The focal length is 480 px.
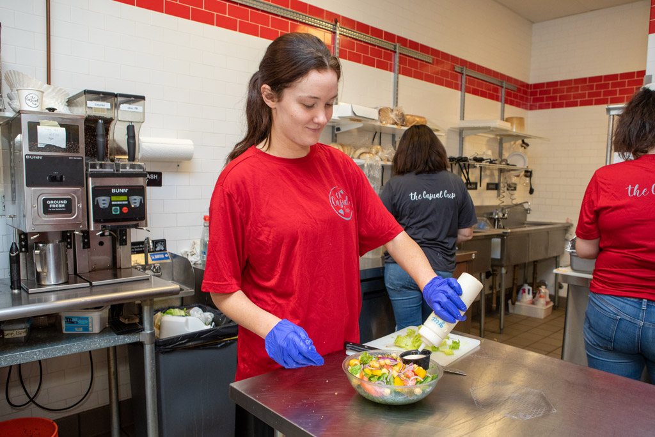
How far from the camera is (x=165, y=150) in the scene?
2.95m

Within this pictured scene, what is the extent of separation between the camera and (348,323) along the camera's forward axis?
60.2 inches

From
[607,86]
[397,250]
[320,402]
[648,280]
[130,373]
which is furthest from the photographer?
[607,86]

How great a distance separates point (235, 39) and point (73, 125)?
1605 millimetres

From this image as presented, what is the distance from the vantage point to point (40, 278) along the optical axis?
2.16 m

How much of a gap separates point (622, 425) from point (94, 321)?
211cm

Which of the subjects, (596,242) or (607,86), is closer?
(596,242)

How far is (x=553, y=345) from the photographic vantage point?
14.9 ft

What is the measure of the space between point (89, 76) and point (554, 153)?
228 inches

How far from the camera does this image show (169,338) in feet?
7.84

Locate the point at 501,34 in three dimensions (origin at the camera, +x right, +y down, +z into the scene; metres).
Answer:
(2.22, -2.34, 6.06)

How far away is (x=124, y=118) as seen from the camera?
8.27 ft

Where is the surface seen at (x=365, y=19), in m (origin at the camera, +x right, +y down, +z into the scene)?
(0.35, -1.83, 4.38)

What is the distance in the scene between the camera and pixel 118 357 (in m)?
2.96

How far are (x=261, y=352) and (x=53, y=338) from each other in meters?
1.29

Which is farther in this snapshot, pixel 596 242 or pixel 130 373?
pixel 130 373

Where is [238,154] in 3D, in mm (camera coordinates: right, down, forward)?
(-275, -198, 1478)

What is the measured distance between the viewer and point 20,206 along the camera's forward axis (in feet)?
6.97

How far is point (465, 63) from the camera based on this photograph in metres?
5.54

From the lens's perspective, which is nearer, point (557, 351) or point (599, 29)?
point (557, 351)

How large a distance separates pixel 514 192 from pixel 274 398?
19.4 ft

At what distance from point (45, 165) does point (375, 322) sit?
2.27 meters

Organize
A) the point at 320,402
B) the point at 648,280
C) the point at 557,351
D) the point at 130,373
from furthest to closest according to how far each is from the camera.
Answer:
1. the point at 557,351
2. the point at 130,373
3. the point at 648,280
4. the point at 320,402
